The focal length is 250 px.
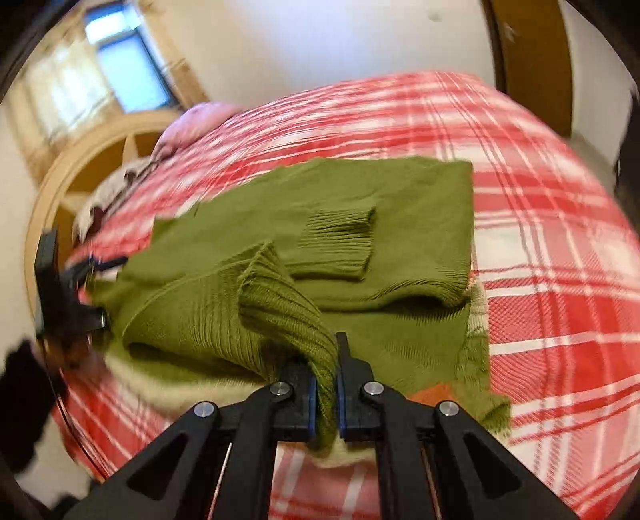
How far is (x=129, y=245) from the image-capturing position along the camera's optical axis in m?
0.44

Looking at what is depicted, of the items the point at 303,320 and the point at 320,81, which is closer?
the point at 303,320

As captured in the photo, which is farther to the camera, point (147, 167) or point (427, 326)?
point (147, 167)

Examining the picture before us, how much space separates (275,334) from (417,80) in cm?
92.4

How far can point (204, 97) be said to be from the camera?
1474mm

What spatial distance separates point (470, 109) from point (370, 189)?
0.37m

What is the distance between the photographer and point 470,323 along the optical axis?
12.5 centimetres

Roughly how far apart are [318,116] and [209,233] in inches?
17.84

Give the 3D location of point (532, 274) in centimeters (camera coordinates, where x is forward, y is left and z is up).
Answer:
(13.0, -15.2, 0.1)

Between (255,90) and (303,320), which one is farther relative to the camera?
(255,90)

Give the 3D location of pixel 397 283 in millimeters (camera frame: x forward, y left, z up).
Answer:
(146, -46, -5)

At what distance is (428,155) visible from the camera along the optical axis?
10.43 inches

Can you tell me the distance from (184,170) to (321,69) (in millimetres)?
1681

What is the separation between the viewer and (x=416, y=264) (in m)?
0.15

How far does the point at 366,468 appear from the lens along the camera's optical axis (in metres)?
0.10

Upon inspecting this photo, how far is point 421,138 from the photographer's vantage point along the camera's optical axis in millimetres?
300

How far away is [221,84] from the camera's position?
1601mm

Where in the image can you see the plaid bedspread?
(540, 200)
